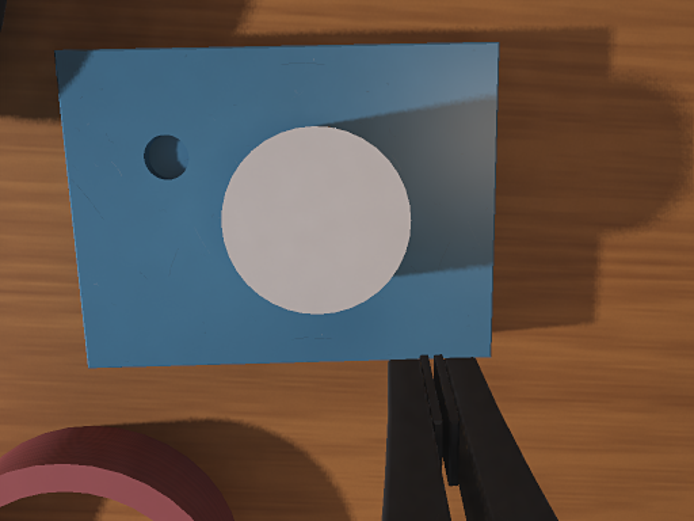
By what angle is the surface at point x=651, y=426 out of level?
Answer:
0°.
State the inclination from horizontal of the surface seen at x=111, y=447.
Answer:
90°.
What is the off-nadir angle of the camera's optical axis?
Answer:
12°.
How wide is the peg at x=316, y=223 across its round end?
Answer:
1.7 inches.
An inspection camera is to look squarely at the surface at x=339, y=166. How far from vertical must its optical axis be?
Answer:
0°.
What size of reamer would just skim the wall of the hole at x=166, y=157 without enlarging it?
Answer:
0.5 inches.
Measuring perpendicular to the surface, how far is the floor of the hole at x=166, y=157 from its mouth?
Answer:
0.2 inches.
